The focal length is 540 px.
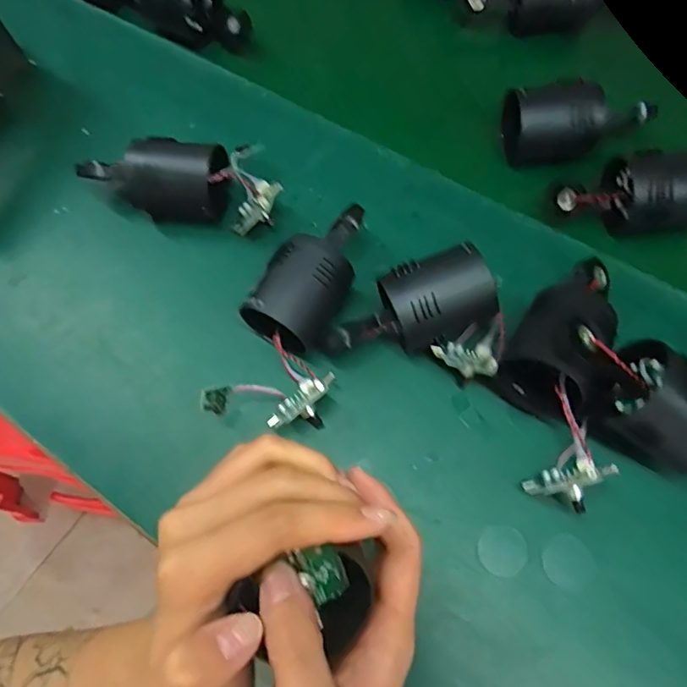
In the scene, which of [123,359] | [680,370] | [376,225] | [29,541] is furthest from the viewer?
[29,541]

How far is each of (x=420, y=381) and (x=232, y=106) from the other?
313 mm

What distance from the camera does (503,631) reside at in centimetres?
30.6

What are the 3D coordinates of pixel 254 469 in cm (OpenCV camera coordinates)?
(-3.6, 5.1, 21.8)

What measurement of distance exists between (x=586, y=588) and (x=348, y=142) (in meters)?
0.370

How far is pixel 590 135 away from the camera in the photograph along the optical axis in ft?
1.422

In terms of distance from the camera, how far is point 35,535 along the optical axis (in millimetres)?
1078

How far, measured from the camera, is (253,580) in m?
0.196

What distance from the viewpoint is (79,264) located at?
1.383ft

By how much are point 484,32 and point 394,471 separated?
1.610ft

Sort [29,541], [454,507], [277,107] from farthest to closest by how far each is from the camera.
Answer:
[29,541], [277,107], [454,507]

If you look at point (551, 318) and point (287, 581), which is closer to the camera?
point (287, 581)

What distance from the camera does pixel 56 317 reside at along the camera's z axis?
1.322 feet

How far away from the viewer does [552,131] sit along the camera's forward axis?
422 mm

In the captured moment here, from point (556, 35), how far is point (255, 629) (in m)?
0.587

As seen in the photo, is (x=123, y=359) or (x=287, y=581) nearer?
(x=287, y=581)

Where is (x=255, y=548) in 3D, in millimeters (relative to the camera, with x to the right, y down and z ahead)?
(-31, 71, 186)

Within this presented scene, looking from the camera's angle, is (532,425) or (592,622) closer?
(592,622)

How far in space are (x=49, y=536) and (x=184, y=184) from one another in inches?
38.38

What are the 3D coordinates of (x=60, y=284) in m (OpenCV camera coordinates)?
(-0.219, -0.045, 0.416)

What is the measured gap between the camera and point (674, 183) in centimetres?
38.4

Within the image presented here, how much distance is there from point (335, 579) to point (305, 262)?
20.3 centimetres

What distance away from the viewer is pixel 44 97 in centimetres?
49.8
